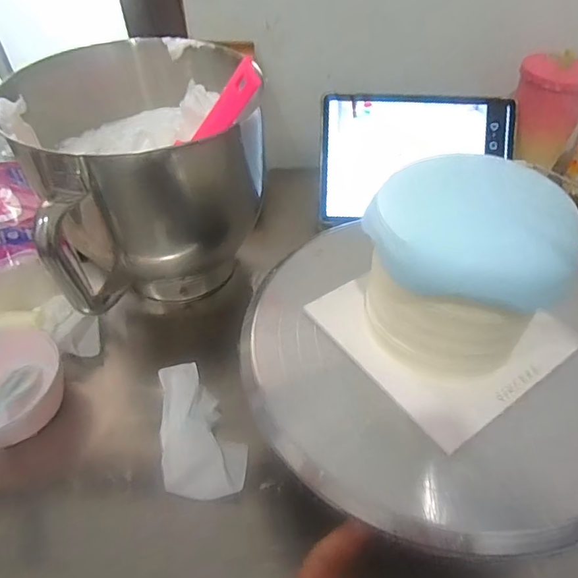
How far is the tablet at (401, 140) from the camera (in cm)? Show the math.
Opposite edges: (320, 155), (512, 155)
Actual size ≈ 25.4 cm
Size in the image = 512 - 320 = 192 px
Focal length ≈ 460 px
Distance = focal length × actual size / size in the image = 460 × 25.4 / 192 = 60.9 cm
